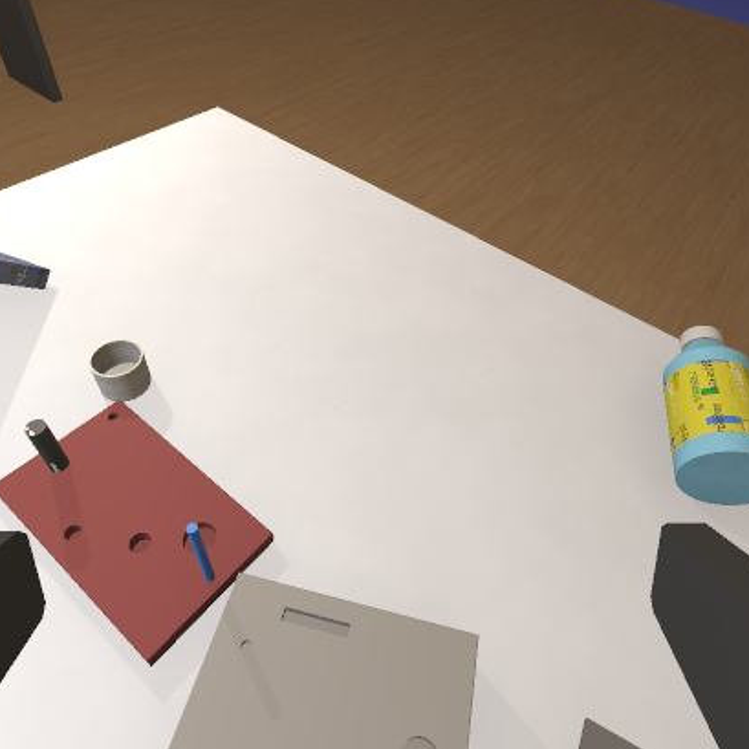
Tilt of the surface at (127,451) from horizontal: 0°
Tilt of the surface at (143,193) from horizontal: 0°
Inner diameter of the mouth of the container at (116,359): 3.1 cm
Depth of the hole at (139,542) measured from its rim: 1.0 cm
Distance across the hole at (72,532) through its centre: 0.9 cm
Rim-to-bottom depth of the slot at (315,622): 0.5 cm
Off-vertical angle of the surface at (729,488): 0°
